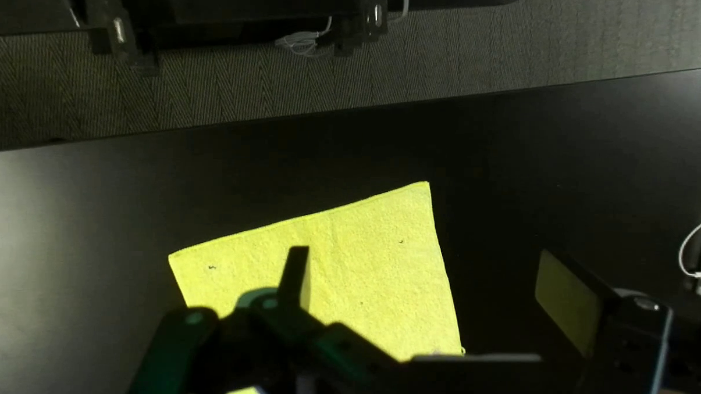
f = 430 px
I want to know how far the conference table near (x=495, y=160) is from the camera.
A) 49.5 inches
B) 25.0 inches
B
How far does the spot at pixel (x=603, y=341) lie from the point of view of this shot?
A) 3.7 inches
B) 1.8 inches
A
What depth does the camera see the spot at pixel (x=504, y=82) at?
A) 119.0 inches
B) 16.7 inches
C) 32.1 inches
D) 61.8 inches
D
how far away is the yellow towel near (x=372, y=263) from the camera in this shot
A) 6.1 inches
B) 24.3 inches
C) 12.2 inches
B
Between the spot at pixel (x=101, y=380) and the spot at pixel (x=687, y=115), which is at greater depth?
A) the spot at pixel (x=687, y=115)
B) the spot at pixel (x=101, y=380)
A
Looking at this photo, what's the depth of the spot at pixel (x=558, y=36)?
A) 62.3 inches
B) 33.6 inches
A
